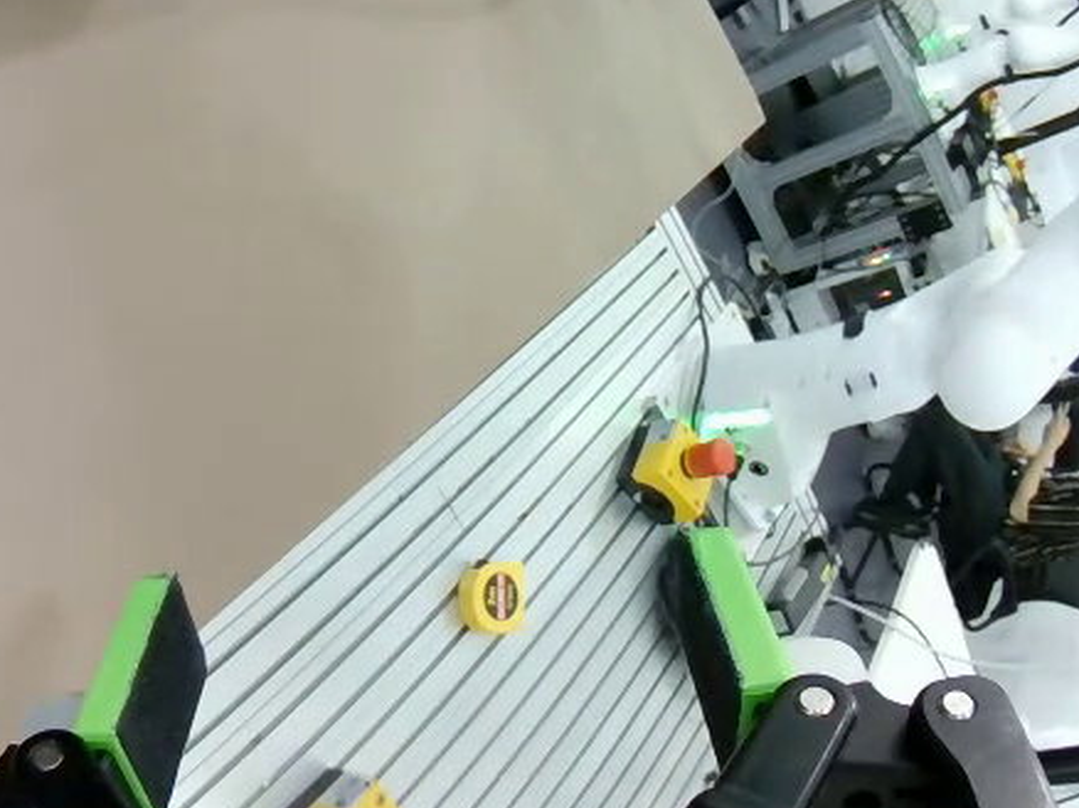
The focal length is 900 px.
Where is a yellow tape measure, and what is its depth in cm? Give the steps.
Position in the image: (491, 592)
Opposite edges: (491, 562), (491, 634)
Size in pixels = 634 - 562 = 72 px
Actual size ~ 5.8 cm
Distance = focal length * actual size / size in pixels = 900 * 5.8 / 72 = 72.5 cm
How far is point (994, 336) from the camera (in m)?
0.700
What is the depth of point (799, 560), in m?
1.038
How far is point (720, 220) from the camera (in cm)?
268.8
